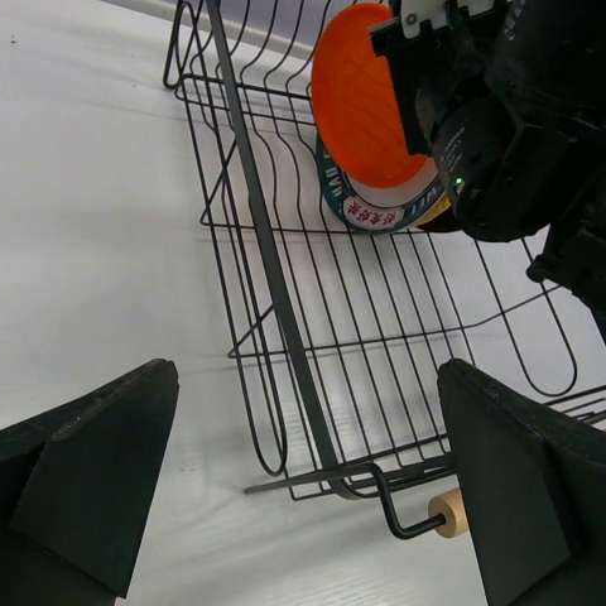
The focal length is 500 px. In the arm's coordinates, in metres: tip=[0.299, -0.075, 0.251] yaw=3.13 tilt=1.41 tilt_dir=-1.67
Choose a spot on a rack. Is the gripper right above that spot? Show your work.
Rack: pixel (346, 318)
Spot straight below the gripper: (155, 482)
Offset right in the picture: about 0.153 m
Offset up in the picture: about 0.162 m
Picture right, in the arm's axes = (cos(yaw), sin(yaw)) = (cos(3.13), sin(3.13)) = (-1.000, 0.012)
Picture up, in the arm's axes = (-sin(yaw), cos(yaw)) = (-0.012, -1.000)
Move = offset right * picture right + offset up * picture up = 0.153 * (-1.000, 0.012) + 0.162 * (-0.012, -1.000) = (-0.155, -0.160) m
Target = tip + move = (0.299, -0.075) + (-0.155, -0.160) = (0.144, -0.235) m
Distance to move = sqrt((-0.155)^2 + (-0.160)^2) = 0.223 m
Lined up (within 0.02 m)? 0.223 >= 0.02, so no
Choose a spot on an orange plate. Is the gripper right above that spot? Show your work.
Orange plate: pixel (355, 110)
Spot straight below the gripper: (155, 482)
Offset right in the picture: about 0.104 m
Offset up in the picture: about 0.311 m
Picture right, in the arm's axes = (cos(yaw), sin(yaw)) = (cos(3.13), sin(3.13)) = (-1.000, 0.012)
Picture up, in the arm's axes = (-sin(yaw), cos(yaw)) = (-0.012, -1.000)
Move = offset right * picture right + offset up * picture up = 0.104 * (-1.000, 0.012) + 0.311 * (-0.012, -1.000) = (-0.108, -0.310) m
Target = tip + move = (0.299, -0.075) + (-0.108, -0.310) = (0.191, -0.385) m
Distance to move = sqrt((-0.108)^2 + (-0.310)^2) = 0.328 m
Lined up (within 0.02 m)? 0.328 >= 0.02, so no
